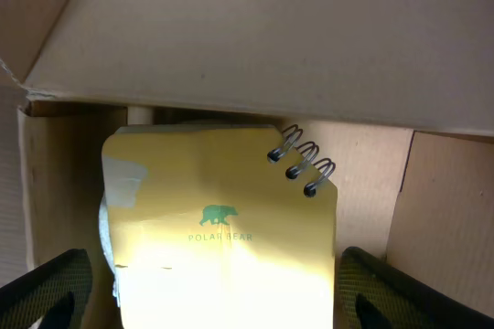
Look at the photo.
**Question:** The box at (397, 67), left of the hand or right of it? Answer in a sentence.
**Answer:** The box at (397, 67) is positioned to the gripper's right.

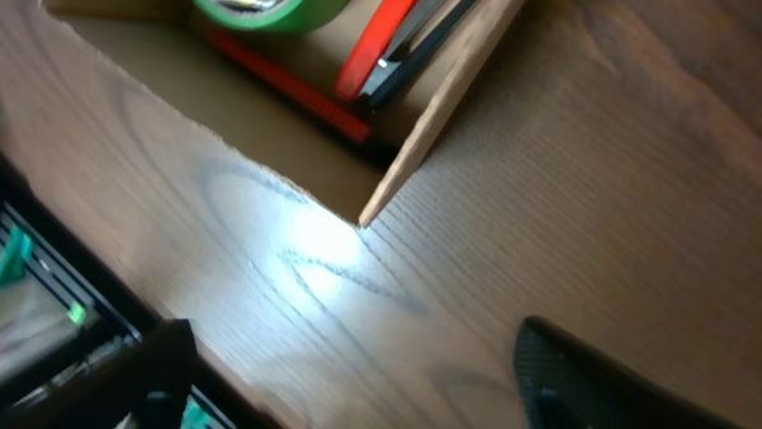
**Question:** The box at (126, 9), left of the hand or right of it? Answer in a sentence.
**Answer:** The box at (126, 9) is positioned to the gripper's left.

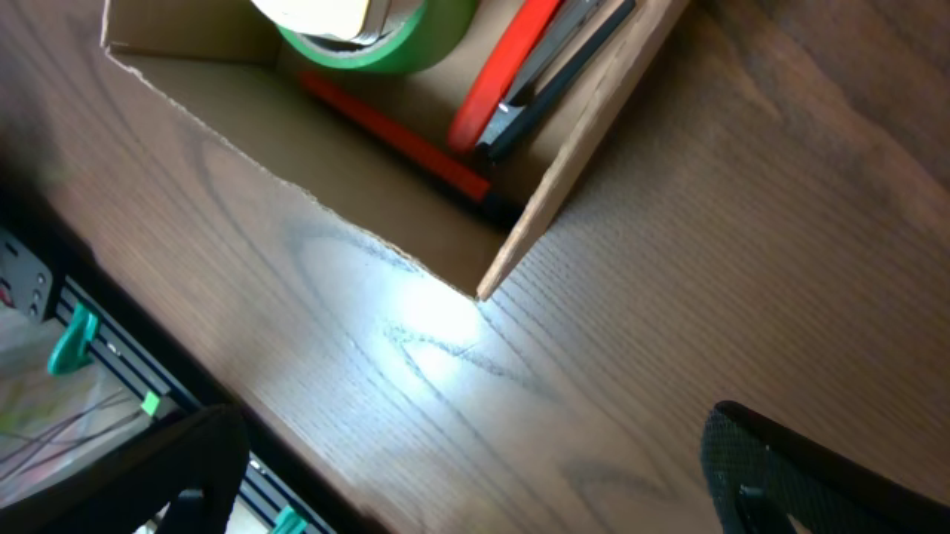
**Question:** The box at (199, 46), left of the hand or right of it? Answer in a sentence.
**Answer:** The box at (199, 46) is positioned to the gripper's left.

